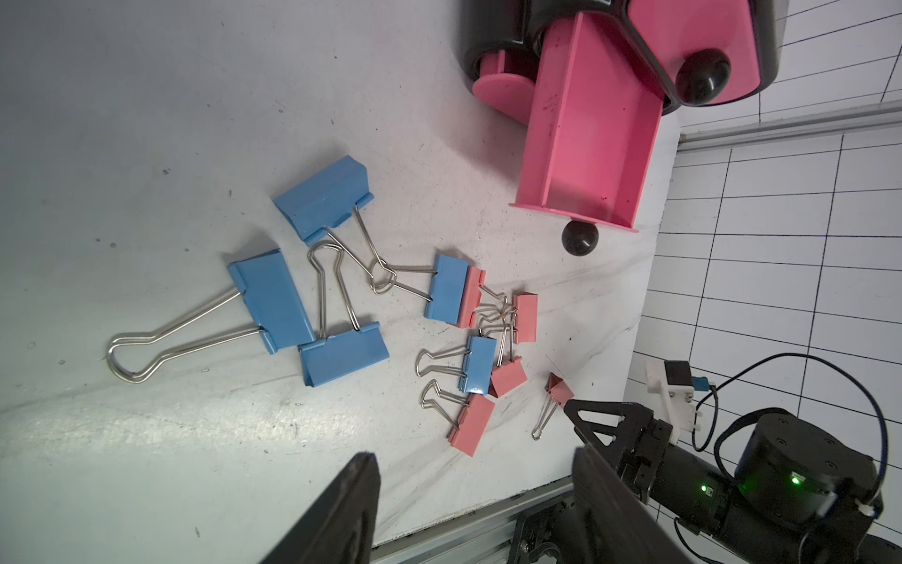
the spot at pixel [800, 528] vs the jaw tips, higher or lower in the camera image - Lower.
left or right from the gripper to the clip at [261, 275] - Left.
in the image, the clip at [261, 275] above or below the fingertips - Above.
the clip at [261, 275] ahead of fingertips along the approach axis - 8.8 centimetres.
